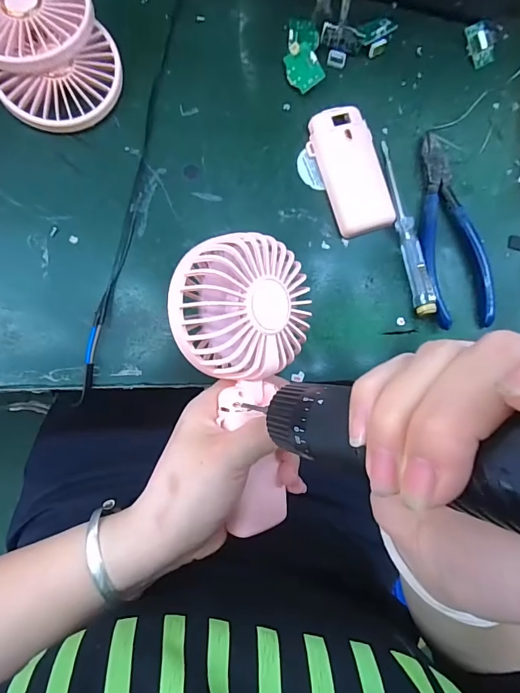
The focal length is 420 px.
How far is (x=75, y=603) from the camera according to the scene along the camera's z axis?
0.731 ft

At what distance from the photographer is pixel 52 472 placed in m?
0.435

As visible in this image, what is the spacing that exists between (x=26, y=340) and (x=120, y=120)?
0.172 meters

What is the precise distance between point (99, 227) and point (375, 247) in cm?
20.8

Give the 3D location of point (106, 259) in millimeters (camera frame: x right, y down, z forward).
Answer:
(-110, -61, 301)

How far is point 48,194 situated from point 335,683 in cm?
34.6

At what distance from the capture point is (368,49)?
350 millimetres

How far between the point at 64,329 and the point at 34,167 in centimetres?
11.5

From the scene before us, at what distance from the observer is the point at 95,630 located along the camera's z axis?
8.17 inches

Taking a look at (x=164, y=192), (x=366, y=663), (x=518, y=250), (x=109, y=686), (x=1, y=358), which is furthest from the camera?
(x=518, y=250)

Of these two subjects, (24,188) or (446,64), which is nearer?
(24,188)

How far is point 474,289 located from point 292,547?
24.6cm

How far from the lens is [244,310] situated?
0.238 metres

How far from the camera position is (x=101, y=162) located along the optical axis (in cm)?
31.0

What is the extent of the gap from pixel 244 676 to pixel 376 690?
6.5cm

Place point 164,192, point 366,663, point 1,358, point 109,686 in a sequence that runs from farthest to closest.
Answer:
point 164,192 → point 1,358 → point 366,663 → point 109,686

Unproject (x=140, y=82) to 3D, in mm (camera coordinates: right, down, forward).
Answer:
(-88, -192, 320)

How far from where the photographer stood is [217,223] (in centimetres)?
31.7

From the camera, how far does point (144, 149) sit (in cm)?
31.7

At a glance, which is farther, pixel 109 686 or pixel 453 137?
pixel 453 137

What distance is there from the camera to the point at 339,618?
235mm

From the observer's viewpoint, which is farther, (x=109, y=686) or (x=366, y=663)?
(x=366, y=663)

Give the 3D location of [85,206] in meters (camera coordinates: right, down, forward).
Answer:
(-0.125, -0.099, 0.303)
